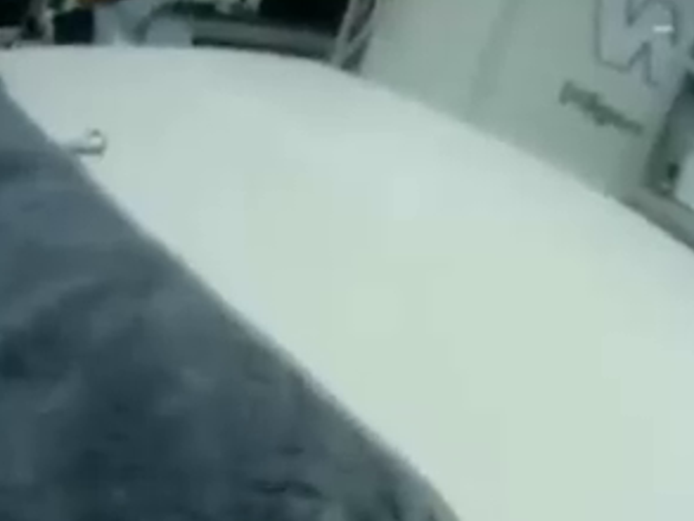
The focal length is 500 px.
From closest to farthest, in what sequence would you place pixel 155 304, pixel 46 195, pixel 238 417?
1. pixel 238 417
2. pixel 155 304
3. pixel 46 195

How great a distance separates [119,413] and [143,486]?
0.03 m

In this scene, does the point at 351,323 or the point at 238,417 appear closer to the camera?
the point at 238,417

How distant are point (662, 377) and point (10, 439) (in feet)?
1.09

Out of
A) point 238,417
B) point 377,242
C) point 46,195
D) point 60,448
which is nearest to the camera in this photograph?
point 60,448

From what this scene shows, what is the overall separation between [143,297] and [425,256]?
0.18 meters

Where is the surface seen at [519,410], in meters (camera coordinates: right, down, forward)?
(0.073, 0.062, 0.196)

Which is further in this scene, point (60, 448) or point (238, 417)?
point (238, 417)

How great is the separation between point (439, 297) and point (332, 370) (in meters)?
0.10

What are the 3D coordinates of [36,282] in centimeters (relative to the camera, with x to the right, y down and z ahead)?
(-11.8, 0.5, 16.6)

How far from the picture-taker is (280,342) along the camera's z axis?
0.19 metres

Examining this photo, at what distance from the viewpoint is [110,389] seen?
13.6cm

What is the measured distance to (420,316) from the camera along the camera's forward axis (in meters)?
0.24

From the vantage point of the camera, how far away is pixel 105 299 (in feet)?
0.56

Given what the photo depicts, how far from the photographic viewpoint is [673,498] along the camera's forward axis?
0.558ft

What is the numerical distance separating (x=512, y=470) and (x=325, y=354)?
0.08m

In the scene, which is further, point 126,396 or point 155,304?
point 155,304

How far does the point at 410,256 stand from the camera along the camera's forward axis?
29.6cm

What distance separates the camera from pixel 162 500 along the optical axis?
0.11 m

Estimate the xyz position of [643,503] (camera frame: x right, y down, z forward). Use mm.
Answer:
(124, 95, 164)

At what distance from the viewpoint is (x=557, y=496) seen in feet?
0.51

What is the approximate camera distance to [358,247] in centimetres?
28.5

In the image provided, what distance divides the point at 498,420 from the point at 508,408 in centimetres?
1.0
